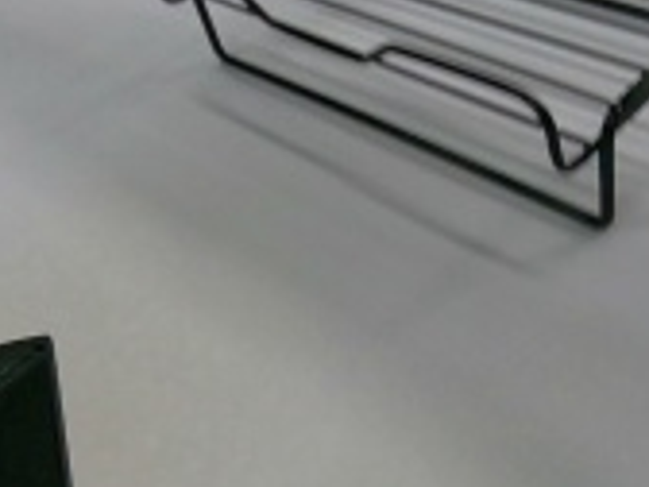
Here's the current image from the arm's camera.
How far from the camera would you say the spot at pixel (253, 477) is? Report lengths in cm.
22 centimeters.
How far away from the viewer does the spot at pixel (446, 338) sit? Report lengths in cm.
23 centimeters.
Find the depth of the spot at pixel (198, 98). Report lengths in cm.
36 centimeters.
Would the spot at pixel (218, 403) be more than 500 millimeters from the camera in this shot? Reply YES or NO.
NO.
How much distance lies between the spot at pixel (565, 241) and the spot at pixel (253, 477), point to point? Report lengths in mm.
115 millimeters.
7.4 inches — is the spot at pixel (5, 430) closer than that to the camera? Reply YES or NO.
YES.
